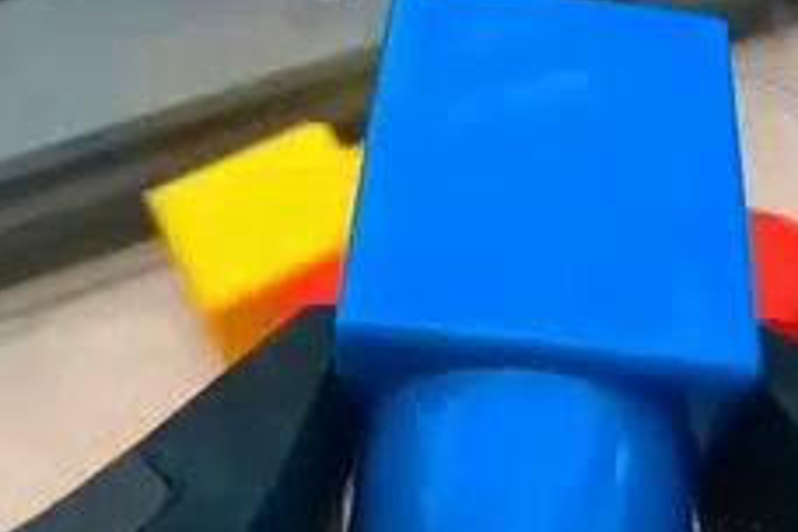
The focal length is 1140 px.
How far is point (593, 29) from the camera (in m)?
0.108
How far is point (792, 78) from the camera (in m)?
0.274
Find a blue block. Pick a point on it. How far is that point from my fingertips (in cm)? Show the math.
Where the fingertips would meet: at (506, 373), depth ≈ 11.0 cm
Blue block: at (544, 302), depth ≈ 8.9 cm
Ahead = object depth - fingertip depth = 8.9 - 11.0 = -2.1 cm
Right of the fingertips ≈ 0.1 cm
Down from the fingertips ≈ -0.9 cm
Straight-line distance = √(ahead² + right² + down²) = √((-2.1)² + 0.1² + (-0.9)²) = 2.3 cm
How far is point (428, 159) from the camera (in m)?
0.098
